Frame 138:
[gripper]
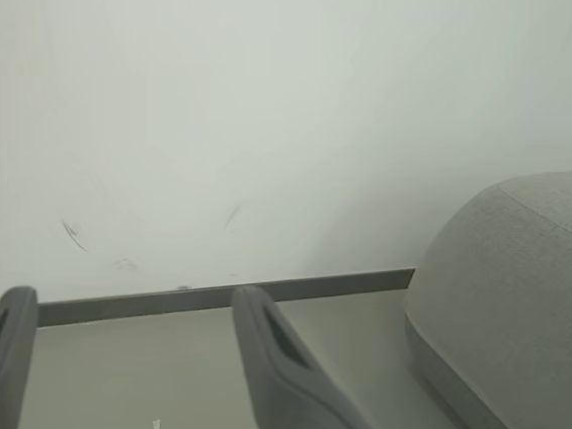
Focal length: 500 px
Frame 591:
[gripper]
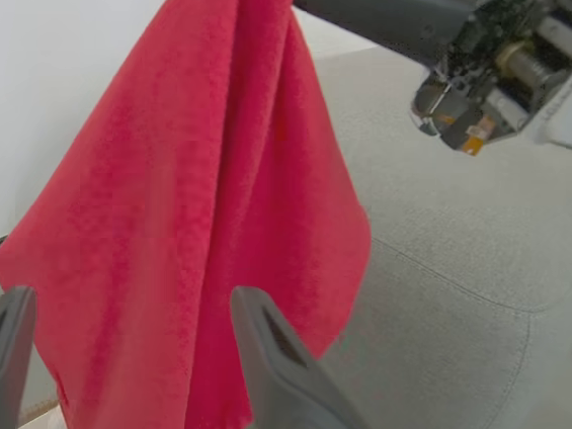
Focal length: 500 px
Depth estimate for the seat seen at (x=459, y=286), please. Around 51 cm.
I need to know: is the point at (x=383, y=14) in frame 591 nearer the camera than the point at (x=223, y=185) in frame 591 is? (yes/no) No.
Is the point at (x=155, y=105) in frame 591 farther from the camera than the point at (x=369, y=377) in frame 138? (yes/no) No.
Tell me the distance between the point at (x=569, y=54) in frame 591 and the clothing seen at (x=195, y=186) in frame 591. Around 15 cm.
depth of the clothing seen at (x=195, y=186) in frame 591 Around 15 cm.
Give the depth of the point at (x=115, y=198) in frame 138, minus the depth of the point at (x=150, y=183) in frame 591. 54 cm.
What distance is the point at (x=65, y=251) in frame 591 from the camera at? Around 17 cm.
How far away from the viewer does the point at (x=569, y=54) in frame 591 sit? Around 21 cm.
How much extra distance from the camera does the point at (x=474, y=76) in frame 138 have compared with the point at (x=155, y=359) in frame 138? Around 12 cm.
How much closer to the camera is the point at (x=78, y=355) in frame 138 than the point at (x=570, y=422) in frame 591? 19 cm.
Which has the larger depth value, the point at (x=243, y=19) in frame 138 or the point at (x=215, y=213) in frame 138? The point at (x=215, y=213) in frame 138.
